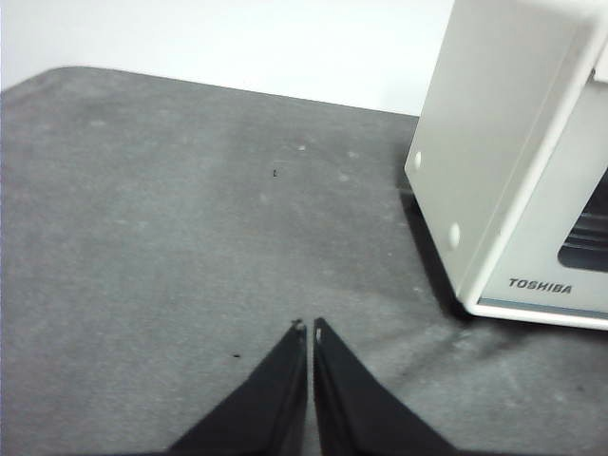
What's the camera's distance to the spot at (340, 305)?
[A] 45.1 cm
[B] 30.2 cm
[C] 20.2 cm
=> B
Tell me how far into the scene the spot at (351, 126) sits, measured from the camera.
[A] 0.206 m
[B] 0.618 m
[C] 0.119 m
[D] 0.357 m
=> B
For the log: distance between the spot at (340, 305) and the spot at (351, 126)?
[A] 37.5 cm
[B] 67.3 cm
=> A
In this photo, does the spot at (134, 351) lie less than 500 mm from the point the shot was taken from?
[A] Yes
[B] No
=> A
